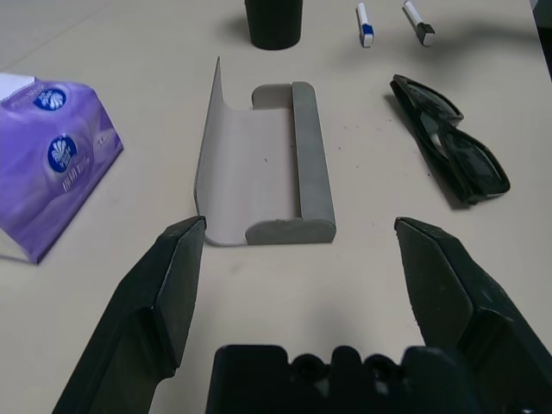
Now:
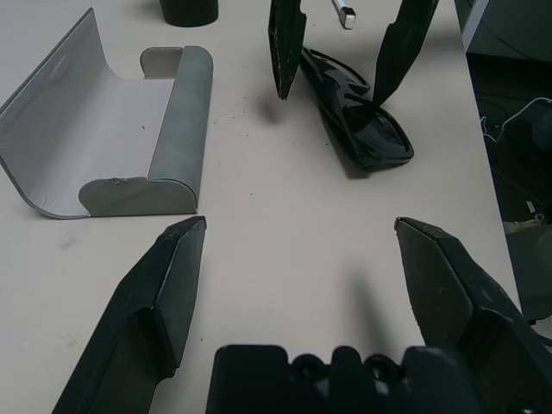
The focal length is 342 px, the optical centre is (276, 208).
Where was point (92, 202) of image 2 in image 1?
[253, 235]
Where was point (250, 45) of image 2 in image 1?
[337, 68]
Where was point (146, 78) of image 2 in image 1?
[254, 108]
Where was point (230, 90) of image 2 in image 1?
[331, 120]
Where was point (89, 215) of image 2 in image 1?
[246, 243]
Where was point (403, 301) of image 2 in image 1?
hidden
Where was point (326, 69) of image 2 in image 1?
[421, 100]
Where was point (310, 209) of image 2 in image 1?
hidden
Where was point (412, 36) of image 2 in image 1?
moved
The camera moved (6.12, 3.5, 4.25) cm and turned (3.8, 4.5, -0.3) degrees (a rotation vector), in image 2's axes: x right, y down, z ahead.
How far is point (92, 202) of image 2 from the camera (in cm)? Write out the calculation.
In image 1: (253, 235)
Lens distortion: small
Corrected for the turn = (253, 235) rotated by (-3.8, -4.5, 0.3) degrees = (225, 258)
Parallax in x = 225 - 92 = 133 px
Pixels from centre = 225 - 276 = -51 px
Depth = (focal length × move right - pixels from centre × move ahead) / parallax = (342 × 6.12 - (-51) × 4.25) / 133 = (2093.04 - (-216.75)) / 133 = 2309.79 / 133 = 17.4 cm
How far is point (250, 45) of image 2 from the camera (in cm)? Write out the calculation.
In image 1: (337, 68)
Lens distortion: small
Corrected for the turn = (337, 68) rotated by (-3.8, -4.5, 0.3) degrees = (309, 95)
Parallax in x = 309 - 250 = 59 px
Pixels from centre = 309 - 276 = 33 px
Depth = (focal length × move right - pixels from centre × move ahead) / parallax = (342 × 6.12 - 33 × 4.25) / 59 = (2093.04 - 140.25) / 59 = 1952.79 / 59 = 33.1 cm
